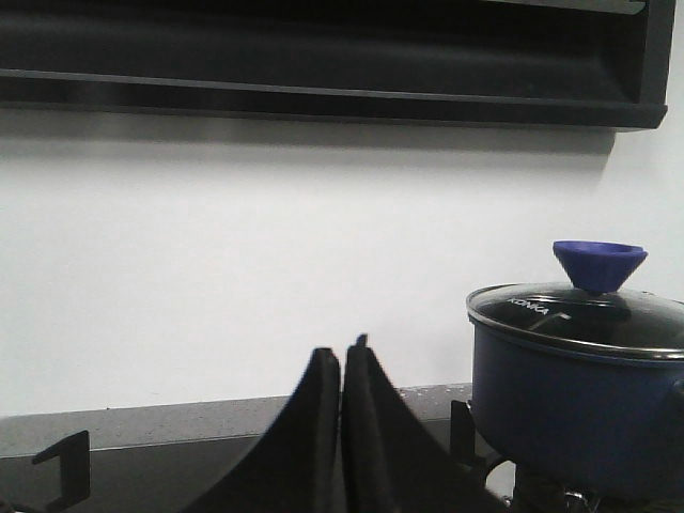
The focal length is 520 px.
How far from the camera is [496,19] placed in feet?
1.931

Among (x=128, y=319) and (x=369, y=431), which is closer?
(x=369, y=431)

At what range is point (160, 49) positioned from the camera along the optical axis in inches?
19.90

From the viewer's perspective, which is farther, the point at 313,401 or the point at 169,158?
the point at 169,158

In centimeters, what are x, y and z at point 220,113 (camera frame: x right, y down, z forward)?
(-11.9, -11.6, 51.0)

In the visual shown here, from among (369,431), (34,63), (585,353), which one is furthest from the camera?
(34,63)

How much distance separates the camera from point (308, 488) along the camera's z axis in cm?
6.0

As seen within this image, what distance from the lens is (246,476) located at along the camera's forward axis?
0.205 ft

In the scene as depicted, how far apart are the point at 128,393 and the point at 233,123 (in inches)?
12.11

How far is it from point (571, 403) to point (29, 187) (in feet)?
1.673

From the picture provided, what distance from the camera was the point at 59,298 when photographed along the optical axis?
53.6 centimetres

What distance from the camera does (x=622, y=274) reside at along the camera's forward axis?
338mm

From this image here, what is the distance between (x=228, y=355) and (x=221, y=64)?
0.306 meters

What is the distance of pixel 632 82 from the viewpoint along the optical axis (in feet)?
1.907

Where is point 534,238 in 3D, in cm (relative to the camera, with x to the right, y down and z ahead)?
(23.5, 0.7, 64.3)

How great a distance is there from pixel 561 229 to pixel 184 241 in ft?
1.468

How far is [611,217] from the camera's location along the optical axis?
66.1 centimetres

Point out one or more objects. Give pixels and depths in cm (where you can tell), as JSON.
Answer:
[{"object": "blue knob", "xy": [599, 264], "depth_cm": 33.8}, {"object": "dark range hood", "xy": [322, 64], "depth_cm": 53.6}, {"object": "glass lid", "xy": [577, 314]}, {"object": "pot", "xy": [583, 401], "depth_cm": 29.3}]
